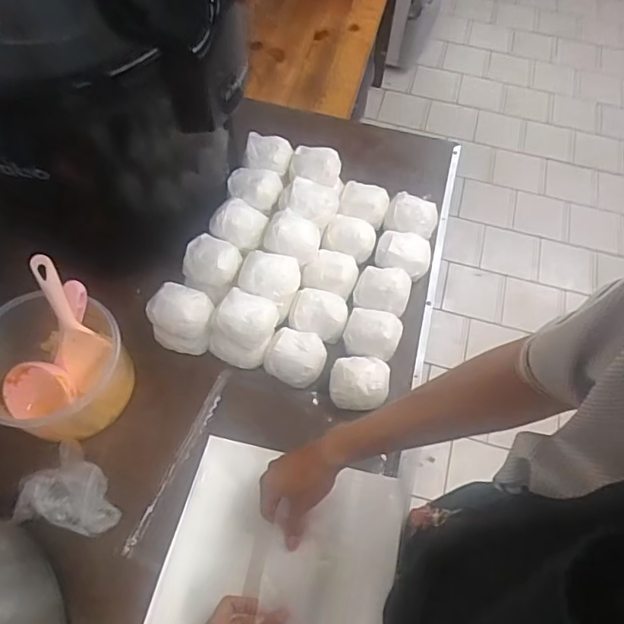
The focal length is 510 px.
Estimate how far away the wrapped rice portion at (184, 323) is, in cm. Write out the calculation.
Edges: (180, 284), (180, 353)
Physical size: about 9.9 cm
Size in pixels = 353 - 284 = 69 px
Depth = focal length * physical size / size in pixels = 510 * 9.9 / 69 = 73.2 cm
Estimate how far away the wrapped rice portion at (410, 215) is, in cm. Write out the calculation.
Edges: (387, 208), (437, 224)
Physical size: about 8.6 cm
Size in pixels = sqrt((437 - 387)^2 + (224 - 208)^2) = 52 px
Depth = focal length * physical size / size in pixels = 510 * 8.6 / 52 = 84.3 cm
